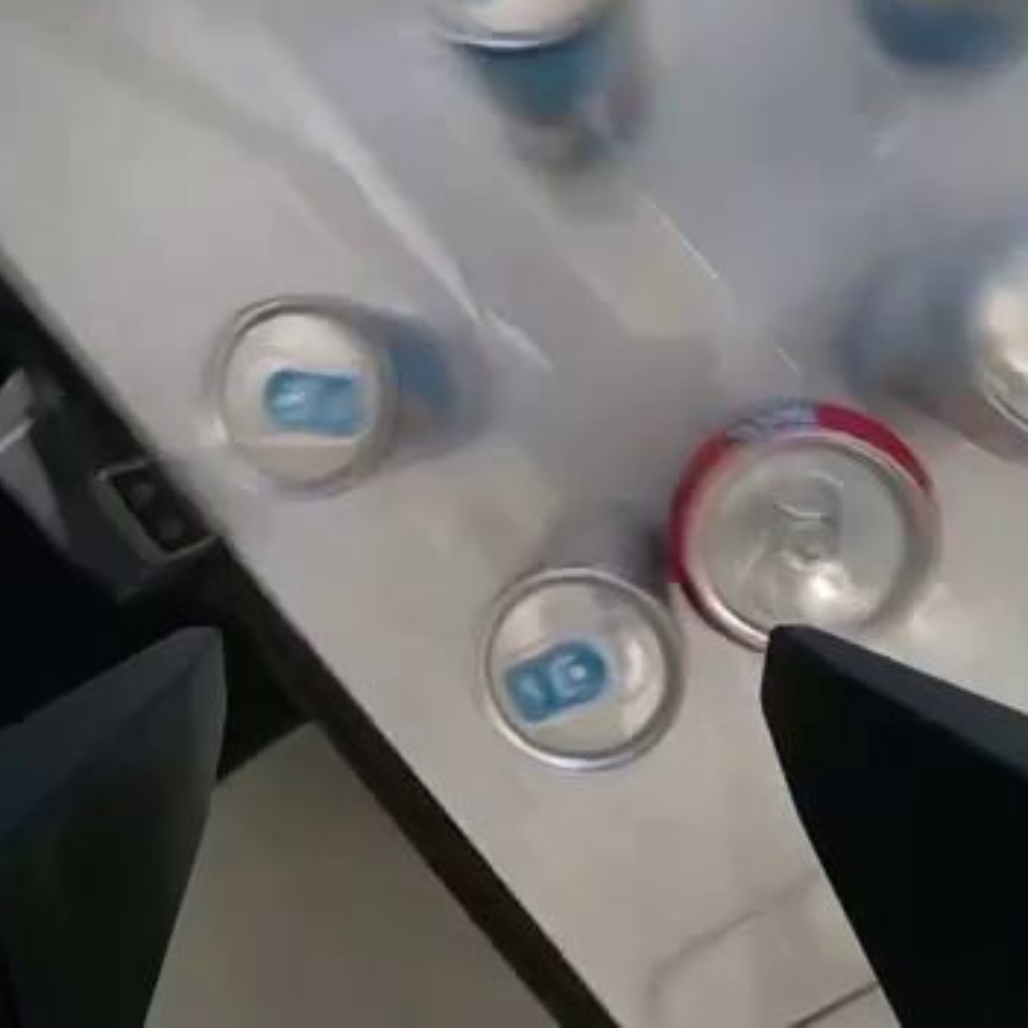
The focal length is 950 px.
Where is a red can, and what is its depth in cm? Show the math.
Position in the image: (801, 522)
Edges: (671, 546), (933, 498)
Apparent size = √((933 − 671)² + (546 − 498)²) = 266 px
Actual size ≈ 8.9 cm
Distance from the camera = focal length × actual size / apparent size = 950 × 8.9 / 266 = 31.8 cm
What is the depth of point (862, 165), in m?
0.32
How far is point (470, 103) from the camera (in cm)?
34.6
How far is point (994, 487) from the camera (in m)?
0.32
